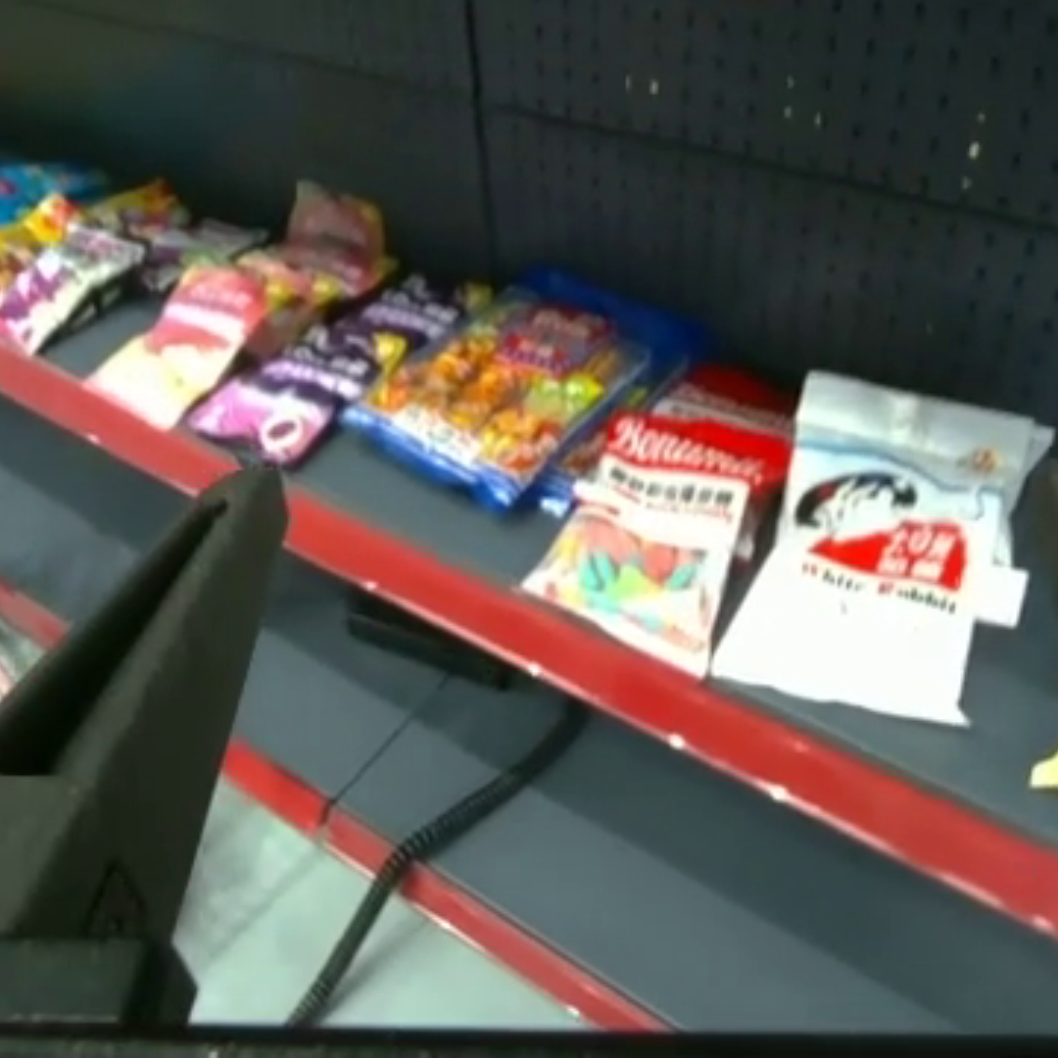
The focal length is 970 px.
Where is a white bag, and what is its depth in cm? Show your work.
Location: (889, 545)
Edge pixels: (781, 527), (1028, 583)
Size in the image = sqrt((1028 - 781)^2 + (583 - 527)^2) = 253 px
Real size: about 14.1 cm
Distance from the camera = focal length * real size / size in the image = 970 * 14.1 / 253 = 54.1 cm
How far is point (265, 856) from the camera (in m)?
1.03
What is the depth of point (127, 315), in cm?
85.6
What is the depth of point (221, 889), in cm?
101.5
